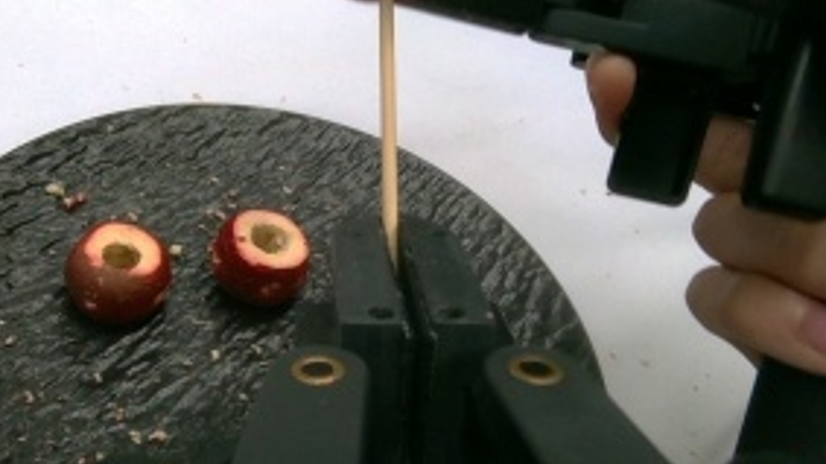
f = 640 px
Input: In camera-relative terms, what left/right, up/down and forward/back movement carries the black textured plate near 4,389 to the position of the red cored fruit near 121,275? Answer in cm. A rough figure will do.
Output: right 2 / up 3 / forward 2
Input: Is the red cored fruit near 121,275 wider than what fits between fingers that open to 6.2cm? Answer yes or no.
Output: no
